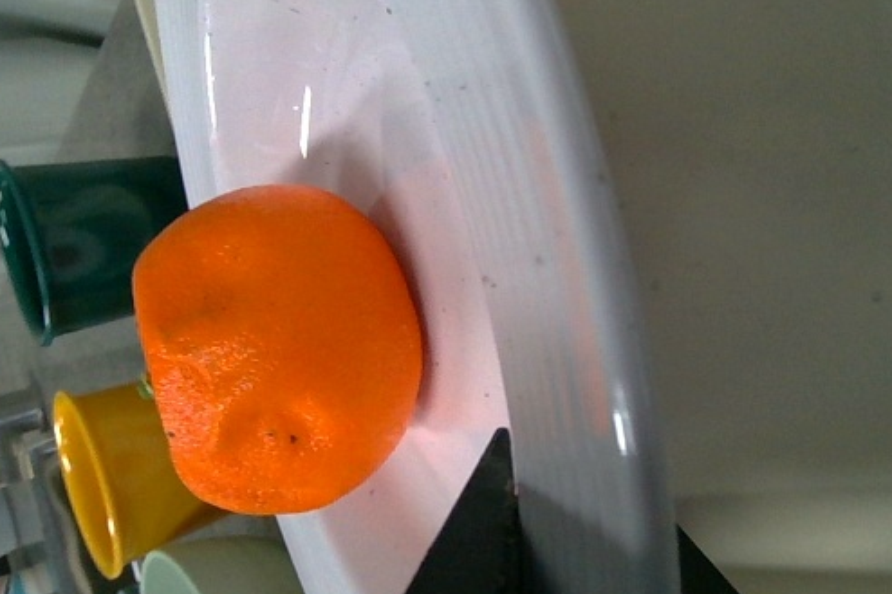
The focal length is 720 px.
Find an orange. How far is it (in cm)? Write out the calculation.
Position in the image: (277, 318)
Edge pixels: (244, 190), (323, 504)
Size in the image = √((323 - 244)² + (504 - 190)²) = 324 px
Physical size ≈ 6.8 cm
Depth = focal length · physical size / size in the image = 720 · 6.8 / 324 = 15.1 cm
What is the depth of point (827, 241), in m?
0.104
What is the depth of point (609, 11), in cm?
12.0
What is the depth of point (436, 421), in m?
0.168
